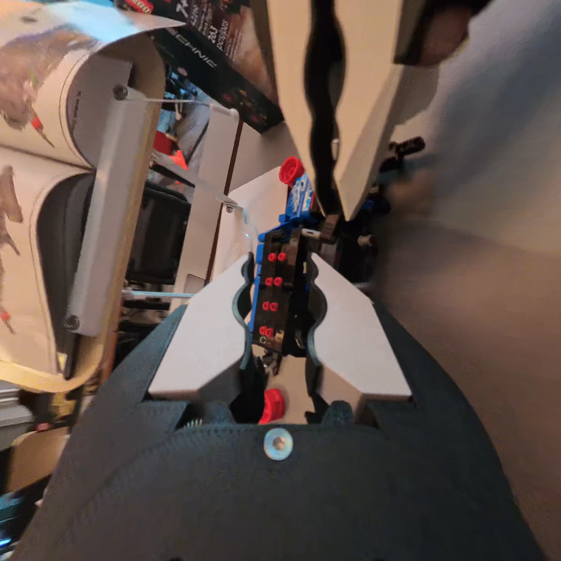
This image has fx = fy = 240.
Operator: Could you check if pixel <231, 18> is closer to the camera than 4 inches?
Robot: no
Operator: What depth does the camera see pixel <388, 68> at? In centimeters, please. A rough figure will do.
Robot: 8 centimeters
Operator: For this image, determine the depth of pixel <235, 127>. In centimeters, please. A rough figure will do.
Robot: 44 centimeters
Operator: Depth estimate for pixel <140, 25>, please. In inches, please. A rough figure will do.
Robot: 7 inches
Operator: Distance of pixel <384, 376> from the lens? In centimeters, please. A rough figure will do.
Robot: 7 centimeters
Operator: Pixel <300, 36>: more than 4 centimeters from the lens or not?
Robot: yes
